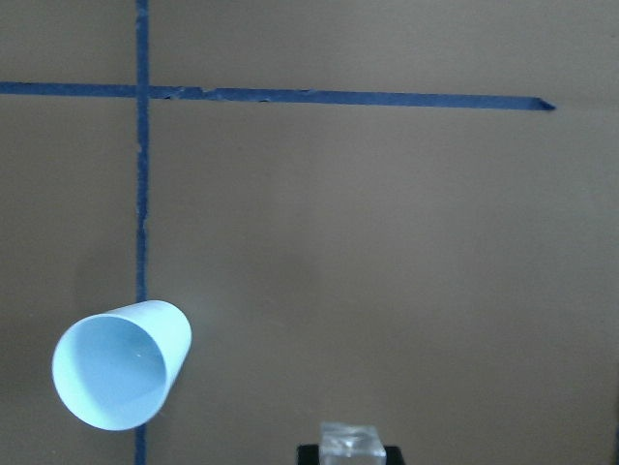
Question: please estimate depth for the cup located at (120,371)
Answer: 34 cm.

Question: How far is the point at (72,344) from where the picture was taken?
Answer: 30 cm.

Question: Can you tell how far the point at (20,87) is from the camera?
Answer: 36 cm.

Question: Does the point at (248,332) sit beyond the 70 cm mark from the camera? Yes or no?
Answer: No.

